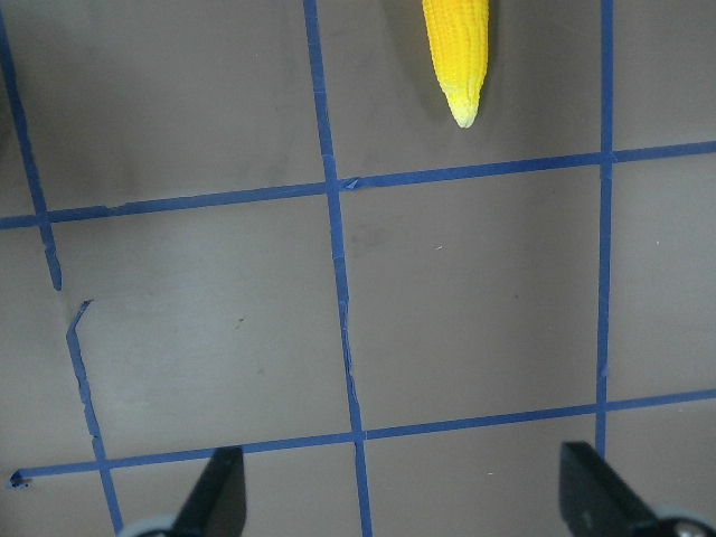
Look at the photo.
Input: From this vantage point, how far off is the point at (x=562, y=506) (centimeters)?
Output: 14.5 cm.
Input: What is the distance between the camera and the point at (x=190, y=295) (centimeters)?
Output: 45.7 cm.
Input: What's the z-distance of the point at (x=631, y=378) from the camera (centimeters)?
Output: 49.9 cm.
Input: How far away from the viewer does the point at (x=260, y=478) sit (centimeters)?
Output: 50.6 cm.
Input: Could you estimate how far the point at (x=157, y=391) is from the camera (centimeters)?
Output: 47.7 cm.
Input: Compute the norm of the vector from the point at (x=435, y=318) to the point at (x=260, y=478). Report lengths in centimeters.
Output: 23.2 cm.
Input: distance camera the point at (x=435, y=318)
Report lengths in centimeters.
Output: 47.4 cm.
